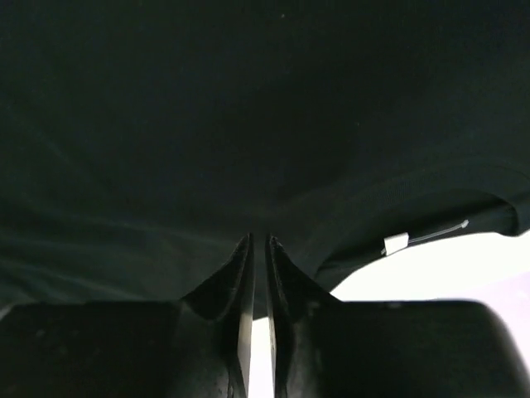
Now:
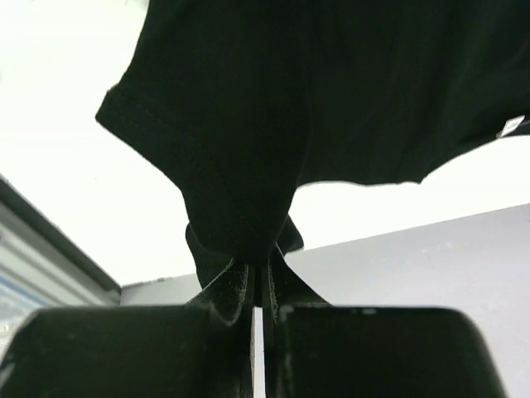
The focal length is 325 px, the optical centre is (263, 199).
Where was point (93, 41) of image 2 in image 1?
out of view
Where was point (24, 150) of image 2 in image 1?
out of view
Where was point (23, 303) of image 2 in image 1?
out of view
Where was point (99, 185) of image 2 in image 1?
hidden
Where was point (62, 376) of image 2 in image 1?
on the gripper
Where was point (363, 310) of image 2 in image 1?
on the gripper
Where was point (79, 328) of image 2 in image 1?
on the gripper
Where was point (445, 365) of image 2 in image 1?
on the gripper
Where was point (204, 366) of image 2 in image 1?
on the gripper
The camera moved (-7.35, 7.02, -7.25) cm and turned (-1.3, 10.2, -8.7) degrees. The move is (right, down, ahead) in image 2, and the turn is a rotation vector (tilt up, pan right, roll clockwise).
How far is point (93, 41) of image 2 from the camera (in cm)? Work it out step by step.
Match in image 1: out of view, so can't triangulate
Depth by eye ~ 18.3 cm
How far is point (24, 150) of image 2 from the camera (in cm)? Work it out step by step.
Match in image 1: out of view, so can't triangulate
Depth by eye ~ 23.1 cm
